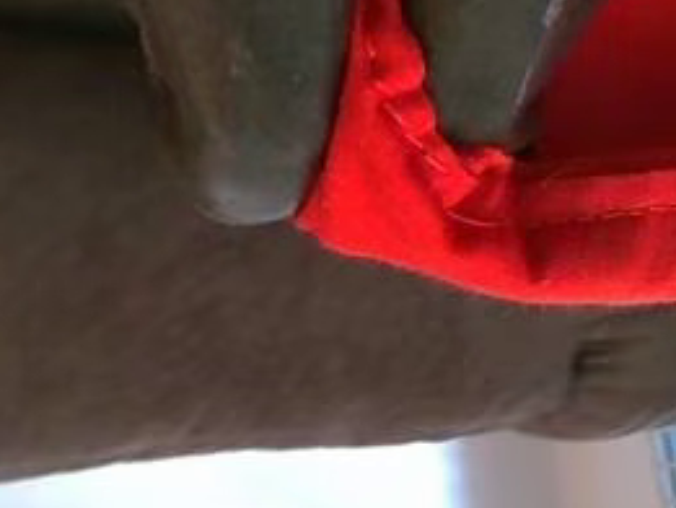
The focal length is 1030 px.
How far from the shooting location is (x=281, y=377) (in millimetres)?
521

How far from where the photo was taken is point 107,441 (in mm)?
492

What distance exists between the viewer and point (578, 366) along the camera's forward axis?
26.84 inches

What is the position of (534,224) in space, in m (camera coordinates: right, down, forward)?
(0.015, -0.002, 0.076)

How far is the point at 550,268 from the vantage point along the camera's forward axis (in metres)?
0.076

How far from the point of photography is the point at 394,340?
552 mm

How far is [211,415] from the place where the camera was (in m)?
0.516

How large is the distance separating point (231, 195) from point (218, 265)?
40.6 cm

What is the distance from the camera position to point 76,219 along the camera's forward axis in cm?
44.5

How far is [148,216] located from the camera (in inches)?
18.23

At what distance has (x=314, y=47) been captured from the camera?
0.205 feet

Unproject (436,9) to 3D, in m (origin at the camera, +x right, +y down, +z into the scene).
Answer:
(0.006, -0.015, 0.063)

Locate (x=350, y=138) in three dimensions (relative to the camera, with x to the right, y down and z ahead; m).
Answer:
(0.001, -0.008, 0.071)

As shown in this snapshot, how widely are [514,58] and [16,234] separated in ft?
1.301

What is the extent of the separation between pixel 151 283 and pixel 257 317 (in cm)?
5.9
